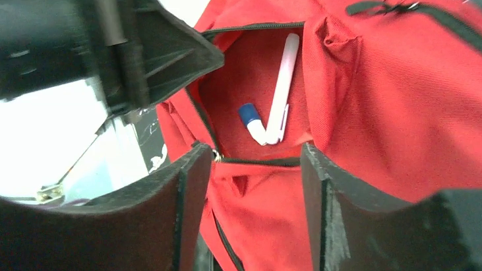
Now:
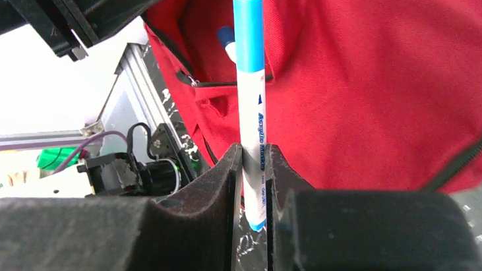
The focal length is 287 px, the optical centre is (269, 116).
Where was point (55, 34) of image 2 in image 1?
[118, 93]
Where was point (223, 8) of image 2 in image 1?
[248, 87]
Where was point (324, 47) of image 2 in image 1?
[360, 136]
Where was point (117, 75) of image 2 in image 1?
[98, 136]
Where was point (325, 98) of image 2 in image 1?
hidden
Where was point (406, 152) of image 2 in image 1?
hidden
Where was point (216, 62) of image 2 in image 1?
[233, 137]
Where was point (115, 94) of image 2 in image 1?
[90, 156]
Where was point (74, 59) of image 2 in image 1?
[128, 124]
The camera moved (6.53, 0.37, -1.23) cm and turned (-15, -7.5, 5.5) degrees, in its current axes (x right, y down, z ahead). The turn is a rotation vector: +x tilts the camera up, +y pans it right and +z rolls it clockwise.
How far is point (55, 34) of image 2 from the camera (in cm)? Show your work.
In image 1: (118, 93)
Lens distortion: small
With the camera's turn undone = (118, 93) rotated by (15, 7.5, -5.5) degrees = (152, 31)
Parallax in x = 152 - 55 = 97 px
Pixels from centre = 152 - 269 = -117 px
Depth = (focal length × move right - pixels from centre × move ahead) / parallax = (287 × 6.53 - (-117) × (-1.23)) / 97 = (1874.11 - 143.91) / 97 = 1730.2 / 97 = 17.8 cm
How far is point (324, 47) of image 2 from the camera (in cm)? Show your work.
In image 1: (360, 136)
Lens distortion: small
With the camera's turn undone = (360, 136) rotated by (15, 7.5, -5.5) degrees = (404, 48)
Parallax in x = 404 - 324 = 80 px
Pixels from centre = 404 - 269 = 135 px
Depth = (focal length × move right - pixels from centre × move ahead) / parallax = (287 × 6.53 - 135 × (-1.23)) / 80 = (1874.11 - (-166.05)) / 80 = 2040.16 / 80 = 25.5 cm
